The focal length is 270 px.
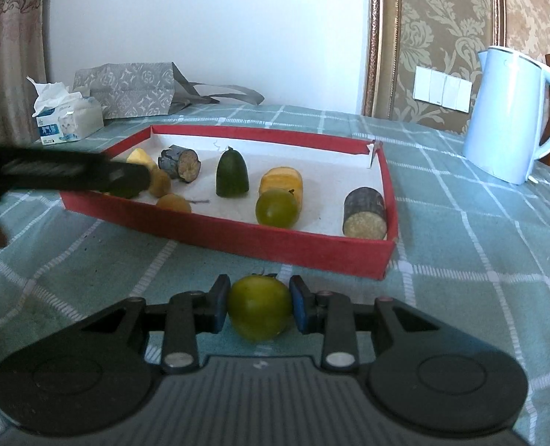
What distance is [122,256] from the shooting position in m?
0.190

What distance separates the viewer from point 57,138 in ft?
1.373

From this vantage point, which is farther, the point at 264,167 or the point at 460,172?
the point at 460,172

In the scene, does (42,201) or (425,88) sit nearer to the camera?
(42,201)

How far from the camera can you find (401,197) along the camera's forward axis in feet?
0.922

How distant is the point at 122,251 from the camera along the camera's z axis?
0.639 feet

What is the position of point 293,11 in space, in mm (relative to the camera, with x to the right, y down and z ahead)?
(61, -581, 595)

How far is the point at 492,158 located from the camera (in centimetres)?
36.0

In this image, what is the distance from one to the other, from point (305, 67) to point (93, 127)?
571 mm

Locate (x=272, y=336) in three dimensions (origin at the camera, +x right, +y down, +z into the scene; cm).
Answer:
(-0.1, 5.3, 12.2)

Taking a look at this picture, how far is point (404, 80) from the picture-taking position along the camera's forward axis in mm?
574

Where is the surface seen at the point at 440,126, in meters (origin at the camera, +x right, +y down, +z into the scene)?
(0.452, -0.256, 0.615)

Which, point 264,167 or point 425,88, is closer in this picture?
point 264,167

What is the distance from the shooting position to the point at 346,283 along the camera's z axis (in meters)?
0.180

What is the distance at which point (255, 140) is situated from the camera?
343mm

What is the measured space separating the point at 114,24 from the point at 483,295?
45.17 inches

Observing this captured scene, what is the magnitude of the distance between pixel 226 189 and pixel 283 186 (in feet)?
0.182

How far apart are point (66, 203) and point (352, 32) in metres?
0.763

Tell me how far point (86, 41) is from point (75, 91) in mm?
543

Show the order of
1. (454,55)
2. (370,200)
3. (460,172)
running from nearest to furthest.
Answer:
(370,200) → (460,172) → (454,55)

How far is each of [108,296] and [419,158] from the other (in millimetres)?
435

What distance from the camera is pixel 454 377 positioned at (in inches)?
1.77

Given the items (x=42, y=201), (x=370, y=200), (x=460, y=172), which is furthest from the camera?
(x=460, y=172)
